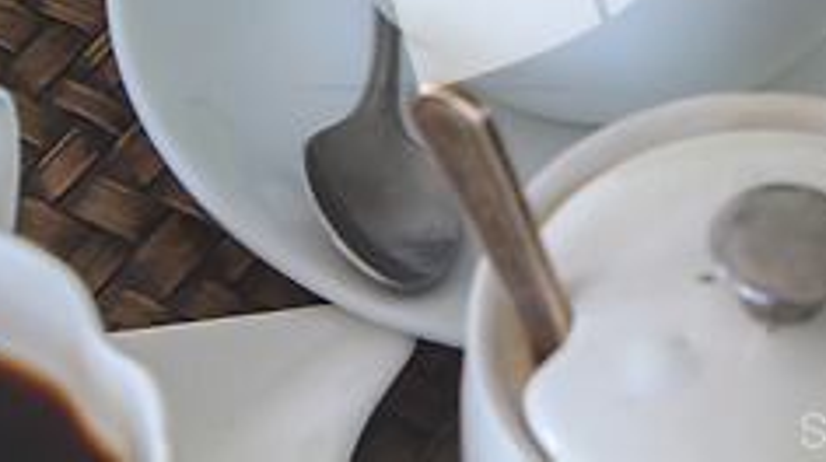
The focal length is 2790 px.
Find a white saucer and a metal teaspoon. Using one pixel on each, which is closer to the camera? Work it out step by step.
White saucer: at (313, 22), depth ≈ 48.3 cm
Metal teaspoon: at (495, 208), depth ≈ 36.8 cm
Comparison: 36.8 < 48.3
Closer: metal teaspoon
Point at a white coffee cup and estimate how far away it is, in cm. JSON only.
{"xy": [610, 8], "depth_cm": 43.7}
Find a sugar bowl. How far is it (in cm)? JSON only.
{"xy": [778, 299], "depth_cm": 36.3}
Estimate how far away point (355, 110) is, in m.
0.470
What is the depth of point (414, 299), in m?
0.441
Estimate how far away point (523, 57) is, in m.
0.450
